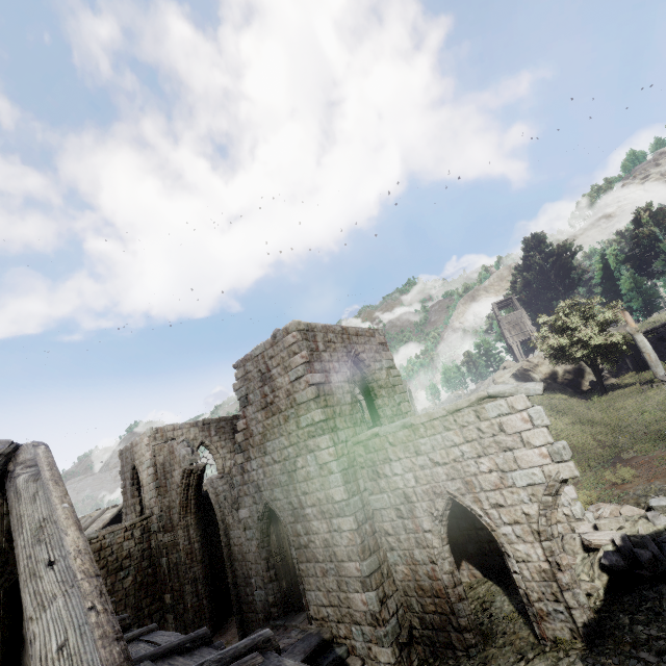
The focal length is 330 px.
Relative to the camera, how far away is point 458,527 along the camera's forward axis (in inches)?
481

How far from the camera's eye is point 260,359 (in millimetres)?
13367

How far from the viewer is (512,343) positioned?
44094 millimetres

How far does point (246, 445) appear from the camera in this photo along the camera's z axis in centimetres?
1374

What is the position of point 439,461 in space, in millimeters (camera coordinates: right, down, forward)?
(3053, 3678, 9531)

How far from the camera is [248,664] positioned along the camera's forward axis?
4555 millimetres

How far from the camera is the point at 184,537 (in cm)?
1655

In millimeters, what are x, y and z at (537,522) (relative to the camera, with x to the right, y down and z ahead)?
(4862, 4516, 7918)

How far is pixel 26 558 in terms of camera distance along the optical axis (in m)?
2.62

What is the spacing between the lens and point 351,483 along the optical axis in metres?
10.7

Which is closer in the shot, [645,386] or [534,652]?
[534,652]

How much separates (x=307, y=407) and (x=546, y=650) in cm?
837

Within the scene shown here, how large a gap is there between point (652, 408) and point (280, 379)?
731 inches

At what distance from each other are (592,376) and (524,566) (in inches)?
1218

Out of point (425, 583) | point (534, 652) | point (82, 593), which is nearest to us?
point (82, 593)

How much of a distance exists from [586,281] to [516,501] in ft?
204

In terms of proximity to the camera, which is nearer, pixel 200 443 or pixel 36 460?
pixel 36 460

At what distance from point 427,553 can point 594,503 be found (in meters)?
6.68

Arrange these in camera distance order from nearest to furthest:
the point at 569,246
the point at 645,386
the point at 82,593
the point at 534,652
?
1. the point at 82,593
2. the point at 534,652
3. the point at 645,386
4. the point at 569,246

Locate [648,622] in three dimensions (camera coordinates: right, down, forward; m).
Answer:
(6.50, 5.97, 6.86)

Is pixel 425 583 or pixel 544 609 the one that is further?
pixel 425 583

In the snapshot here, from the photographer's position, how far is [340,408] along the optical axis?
39.2ft

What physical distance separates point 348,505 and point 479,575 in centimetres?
587
